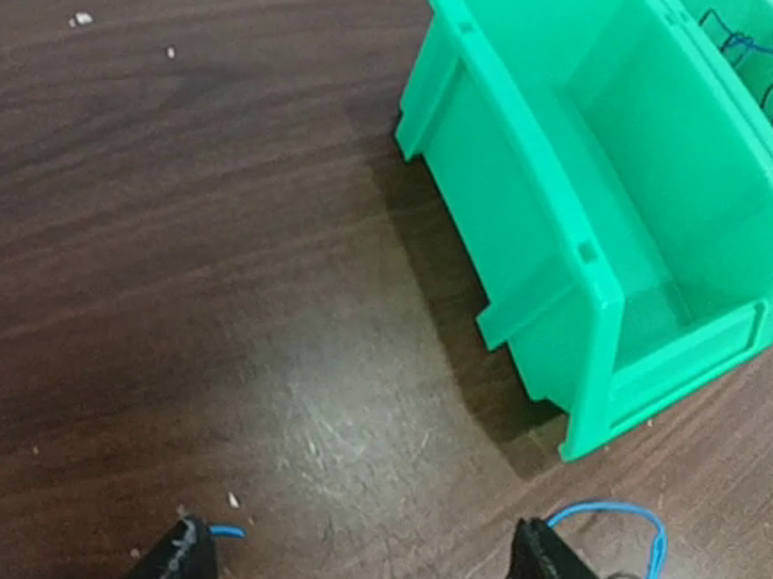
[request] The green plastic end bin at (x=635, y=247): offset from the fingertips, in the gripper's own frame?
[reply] Right 13.0 cm, down 2.6 cm, forward 17.8 cm.
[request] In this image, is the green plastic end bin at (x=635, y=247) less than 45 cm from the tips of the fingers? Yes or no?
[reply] Yes.
